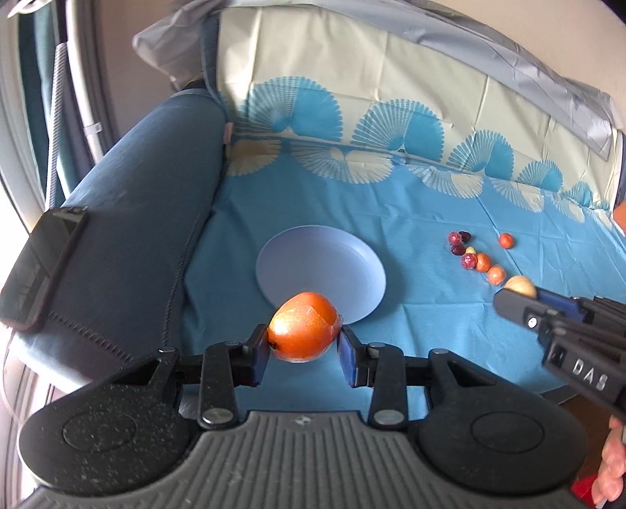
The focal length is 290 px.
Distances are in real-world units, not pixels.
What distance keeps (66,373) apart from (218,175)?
0.519 metres

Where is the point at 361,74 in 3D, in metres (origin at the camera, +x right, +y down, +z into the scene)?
(0.138, -0.460, 0.603)

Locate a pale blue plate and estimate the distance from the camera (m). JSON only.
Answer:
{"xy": [313, 262], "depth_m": 0.478}

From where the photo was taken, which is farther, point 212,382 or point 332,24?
point 332,24

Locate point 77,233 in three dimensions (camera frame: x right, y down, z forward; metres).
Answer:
(-0.250, -0.030, 0.247)

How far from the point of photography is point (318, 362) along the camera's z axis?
1.198ft

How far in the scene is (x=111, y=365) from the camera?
213 millimetres

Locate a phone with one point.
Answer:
(39, 266)

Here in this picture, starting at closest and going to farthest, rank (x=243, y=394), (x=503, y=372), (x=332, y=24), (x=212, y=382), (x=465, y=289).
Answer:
(x=212, y=382), (x=243, y=394), (x=503, y=372), (x=465, y=289), (x=332, y=24)

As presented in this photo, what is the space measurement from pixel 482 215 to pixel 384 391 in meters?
0.727

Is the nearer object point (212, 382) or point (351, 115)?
point (212, 382)

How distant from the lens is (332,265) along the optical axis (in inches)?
18.84

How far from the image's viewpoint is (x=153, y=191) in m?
0.357

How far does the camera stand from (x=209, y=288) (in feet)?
1.359

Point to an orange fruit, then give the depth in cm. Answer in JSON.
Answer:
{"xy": [303, 326], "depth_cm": 13.4}

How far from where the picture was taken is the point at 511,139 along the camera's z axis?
69.1 centimetres

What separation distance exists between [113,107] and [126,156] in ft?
2.230

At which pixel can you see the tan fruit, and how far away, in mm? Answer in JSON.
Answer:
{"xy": [520, 285], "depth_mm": 161}

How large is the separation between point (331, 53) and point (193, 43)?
0.347 meters

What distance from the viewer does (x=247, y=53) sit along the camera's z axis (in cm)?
55.8

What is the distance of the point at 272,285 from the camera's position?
42.7cm
